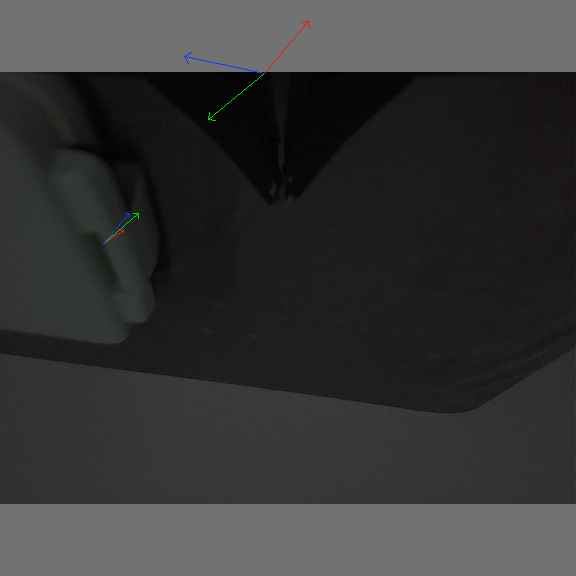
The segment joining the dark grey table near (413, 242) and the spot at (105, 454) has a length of 0.565 metres.
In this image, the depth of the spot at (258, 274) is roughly 0.426 metres.
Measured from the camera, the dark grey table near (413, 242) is 0.359 metres away.
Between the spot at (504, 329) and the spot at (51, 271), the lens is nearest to the spot at (51, 271).
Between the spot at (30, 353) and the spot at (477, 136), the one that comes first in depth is the spot at (477, 136).
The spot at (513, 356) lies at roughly 0.514 metres from the camera.
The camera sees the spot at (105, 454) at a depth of 0.640 metres.
